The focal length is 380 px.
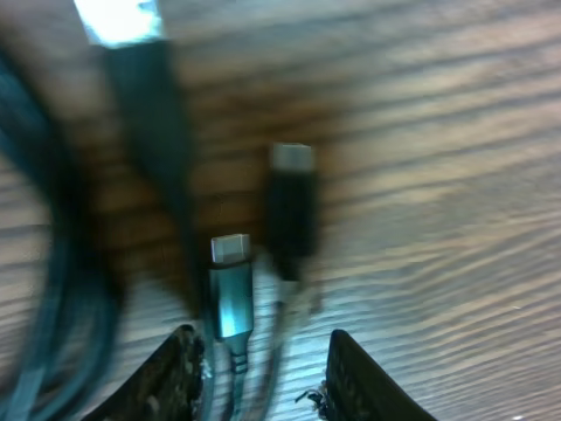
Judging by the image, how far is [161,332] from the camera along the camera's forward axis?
10.5cm

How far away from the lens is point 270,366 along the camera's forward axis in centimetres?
11.2

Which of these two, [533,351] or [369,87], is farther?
[533,351]

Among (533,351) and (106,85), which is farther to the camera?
(533,351)

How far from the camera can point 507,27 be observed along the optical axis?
88 mm

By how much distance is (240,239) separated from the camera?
0.320 ft

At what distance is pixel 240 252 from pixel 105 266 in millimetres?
35

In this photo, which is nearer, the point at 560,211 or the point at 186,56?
the point at 186,56

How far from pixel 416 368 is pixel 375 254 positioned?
0.04 metres

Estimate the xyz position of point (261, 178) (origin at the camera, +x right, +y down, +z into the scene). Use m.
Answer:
(-0.005, -0.008, 0.094)

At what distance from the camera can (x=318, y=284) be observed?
0.10 metres

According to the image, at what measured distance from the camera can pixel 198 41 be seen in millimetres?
82

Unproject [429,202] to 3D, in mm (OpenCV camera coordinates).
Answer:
(39, -2, 100)

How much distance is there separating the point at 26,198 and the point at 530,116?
126 mm

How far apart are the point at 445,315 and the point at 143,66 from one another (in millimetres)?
105

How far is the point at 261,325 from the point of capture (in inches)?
4.23

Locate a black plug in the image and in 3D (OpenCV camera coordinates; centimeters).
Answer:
[292, 205], at (0.3, -0.1, 9.7)

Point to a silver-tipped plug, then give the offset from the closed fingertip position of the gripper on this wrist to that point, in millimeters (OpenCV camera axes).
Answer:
(230, 287), offset (-10, -15, 2)

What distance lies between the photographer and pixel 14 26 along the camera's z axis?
7.7 centimetres
